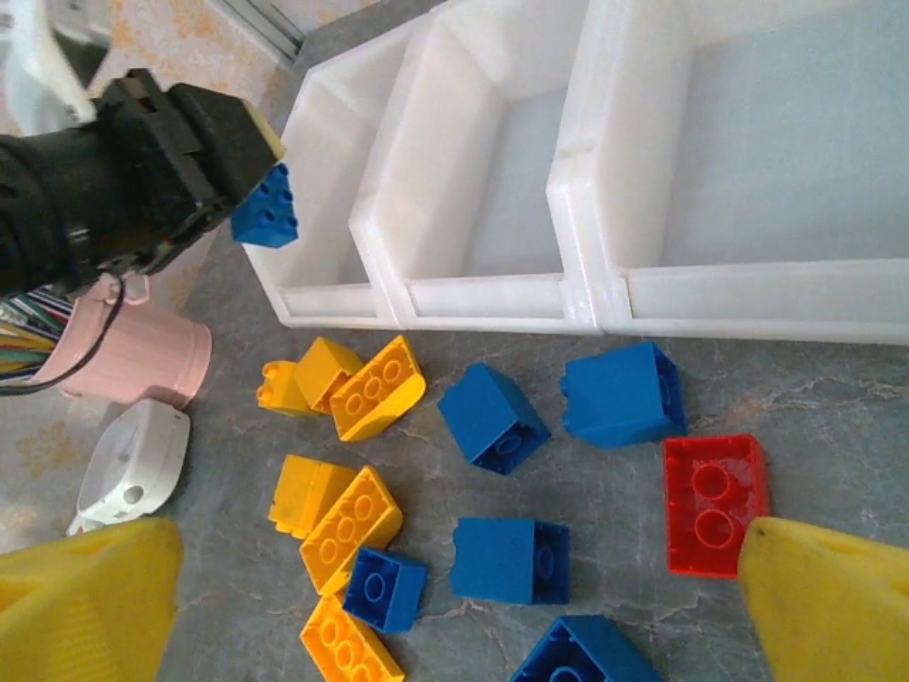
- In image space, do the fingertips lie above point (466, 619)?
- Yes
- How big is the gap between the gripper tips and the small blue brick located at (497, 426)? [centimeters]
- Around 16 cm
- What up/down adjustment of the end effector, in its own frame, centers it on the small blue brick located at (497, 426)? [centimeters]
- Down 7 cm
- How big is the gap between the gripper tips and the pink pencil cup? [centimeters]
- Around 45 cm
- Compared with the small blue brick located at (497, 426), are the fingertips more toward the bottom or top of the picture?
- Bottom
